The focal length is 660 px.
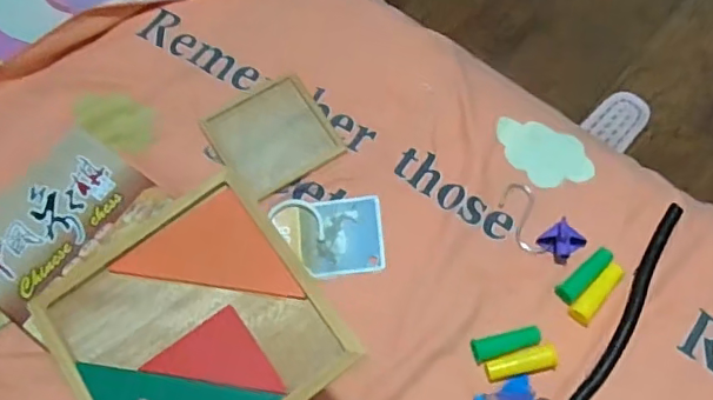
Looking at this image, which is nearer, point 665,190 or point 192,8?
point 665,190

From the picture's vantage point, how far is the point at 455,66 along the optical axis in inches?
25.34

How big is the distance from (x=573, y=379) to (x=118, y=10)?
56.3 centimetres

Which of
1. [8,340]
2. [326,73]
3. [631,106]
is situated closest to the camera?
[8,340]

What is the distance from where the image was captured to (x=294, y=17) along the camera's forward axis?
667 millimetres

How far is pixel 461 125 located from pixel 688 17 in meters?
0.864

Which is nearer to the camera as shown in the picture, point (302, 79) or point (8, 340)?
point (8, 340)

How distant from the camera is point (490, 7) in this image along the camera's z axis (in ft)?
4.199

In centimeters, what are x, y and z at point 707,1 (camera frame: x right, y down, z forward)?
(67.2, -37.9, 125.3)

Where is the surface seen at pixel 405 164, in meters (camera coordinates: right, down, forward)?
(0.046, -0.034, 0.618)

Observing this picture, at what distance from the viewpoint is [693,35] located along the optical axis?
121.6 cm

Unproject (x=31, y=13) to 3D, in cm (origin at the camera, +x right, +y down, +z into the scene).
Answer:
(-67.6, -38.7, 136.1)

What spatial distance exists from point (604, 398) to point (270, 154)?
36.0cm

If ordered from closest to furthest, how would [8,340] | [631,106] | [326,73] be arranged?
[8,340] → [326,73] → [631,106]

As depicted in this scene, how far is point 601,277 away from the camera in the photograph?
0.562 metres

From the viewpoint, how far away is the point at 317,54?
0.658 metres

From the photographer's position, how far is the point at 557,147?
61.6 centimetres

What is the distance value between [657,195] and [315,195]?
310 mm

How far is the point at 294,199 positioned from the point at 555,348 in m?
0.263

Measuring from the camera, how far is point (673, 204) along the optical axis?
1.924ft

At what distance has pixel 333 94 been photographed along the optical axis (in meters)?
0.647

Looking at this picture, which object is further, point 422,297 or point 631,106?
point 631,106

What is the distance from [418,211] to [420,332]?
4.34 inches
